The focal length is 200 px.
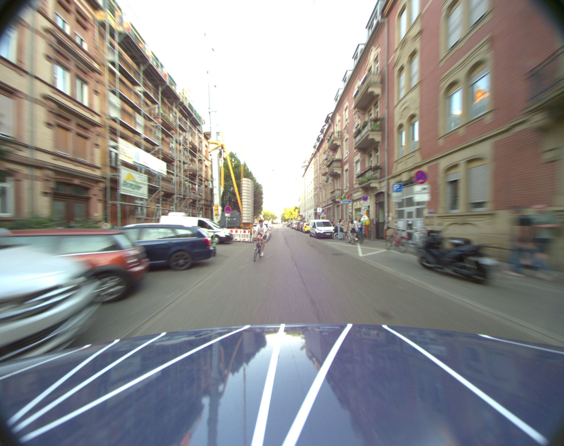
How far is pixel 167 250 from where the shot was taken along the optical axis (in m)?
6.19

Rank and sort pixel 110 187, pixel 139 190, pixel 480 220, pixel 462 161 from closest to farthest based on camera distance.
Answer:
1. pixel 480 220
2. pixel 462 161
3. pixel 110 187
4. pixel 139 190

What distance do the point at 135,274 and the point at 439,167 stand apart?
12.2m

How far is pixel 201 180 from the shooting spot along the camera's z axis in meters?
31.4

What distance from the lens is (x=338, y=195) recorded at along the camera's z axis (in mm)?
25188

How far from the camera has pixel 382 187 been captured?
14453mm

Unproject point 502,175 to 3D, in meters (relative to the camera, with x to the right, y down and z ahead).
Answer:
(7.37, -1.67, 6.65)

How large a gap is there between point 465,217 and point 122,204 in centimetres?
2017

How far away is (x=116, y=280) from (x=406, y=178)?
531 inches

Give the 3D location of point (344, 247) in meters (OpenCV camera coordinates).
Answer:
(3.85, 1.39, 12.49)

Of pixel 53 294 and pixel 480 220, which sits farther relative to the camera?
pixel 480 220

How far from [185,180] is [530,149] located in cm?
2789

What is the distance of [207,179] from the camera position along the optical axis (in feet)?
111

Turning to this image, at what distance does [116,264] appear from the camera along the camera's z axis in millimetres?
3840

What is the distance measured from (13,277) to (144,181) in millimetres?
17621

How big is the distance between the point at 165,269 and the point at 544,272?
980 centimetres

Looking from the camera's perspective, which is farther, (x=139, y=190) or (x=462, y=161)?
(x=139, y=190)

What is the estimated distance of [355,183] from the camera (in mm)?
19596

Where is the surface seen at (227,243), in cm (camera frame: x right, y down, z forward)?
(-438, 147, 1566)

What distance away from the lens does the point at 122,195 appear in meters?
14.4

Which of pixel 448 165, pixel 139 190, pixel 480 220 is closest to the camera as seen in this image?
pixel 480 220

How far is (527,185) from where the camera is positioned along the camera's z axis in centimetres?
589

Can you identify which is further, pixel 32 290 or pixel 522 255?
pixel 522 255
